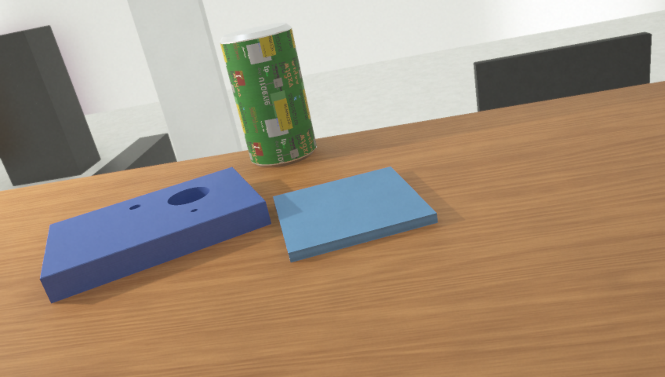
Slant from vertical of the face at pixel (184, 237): 0°
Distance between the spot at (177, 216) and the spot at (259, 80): 15 cm
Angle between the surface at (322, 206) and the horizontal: 0°
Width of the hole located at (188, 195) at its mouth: 3 cm
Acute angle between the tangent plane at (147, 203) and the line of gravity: 90°
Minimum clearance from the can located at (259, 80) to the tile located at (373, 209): 8 cm
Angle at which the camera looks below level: 22°
